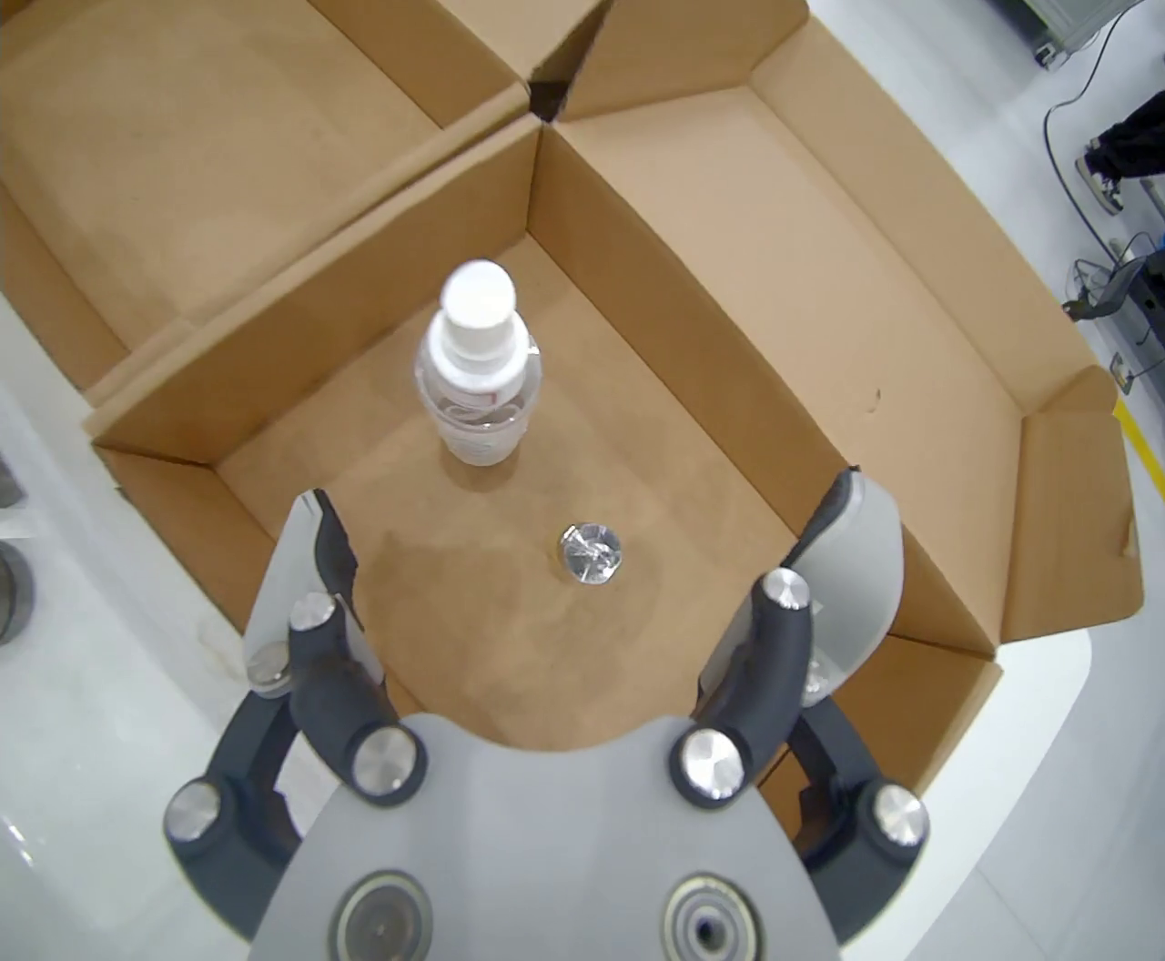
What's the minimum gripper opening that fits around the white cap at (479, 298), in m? 0.015m
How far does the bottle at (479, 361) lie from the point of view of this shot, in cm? 10.5cm
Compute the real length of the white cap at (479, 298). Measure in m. 0.022m
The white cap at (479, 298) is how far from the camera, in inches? 3.5in
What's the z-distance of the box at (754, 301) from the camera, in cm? 19.1cm
